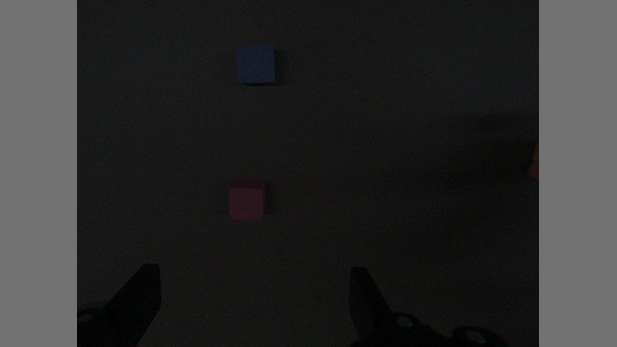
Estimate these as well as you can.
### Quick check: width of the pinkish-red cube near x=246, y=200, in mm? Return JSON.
{"value_mm": 64}

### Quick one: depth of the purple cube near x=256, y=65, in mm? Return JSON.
{"value_mm": 515}

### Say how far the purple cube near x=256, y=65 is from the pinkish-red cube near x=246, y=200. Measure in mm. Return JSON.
{"value_mm": 228}

